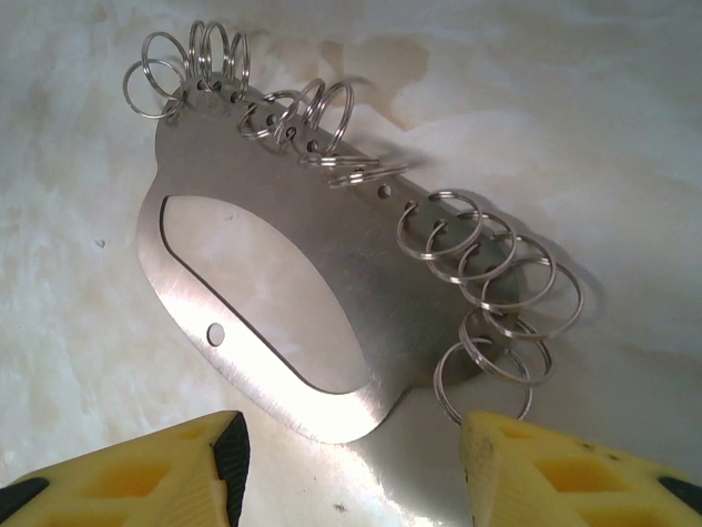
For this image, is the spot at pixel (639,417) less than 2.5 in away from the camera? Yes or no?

no

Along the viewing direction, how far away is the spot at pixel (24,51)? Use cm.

about 22.5 cm

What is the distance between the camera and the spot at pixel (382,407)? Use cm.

about 12.0 cm

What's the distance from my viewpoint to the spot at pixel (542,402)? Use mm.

about 104 mm

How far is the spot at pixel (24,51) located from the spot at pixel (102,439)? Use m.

about 0.201 m

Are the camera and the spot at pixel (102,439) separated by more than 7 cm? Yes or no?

yes

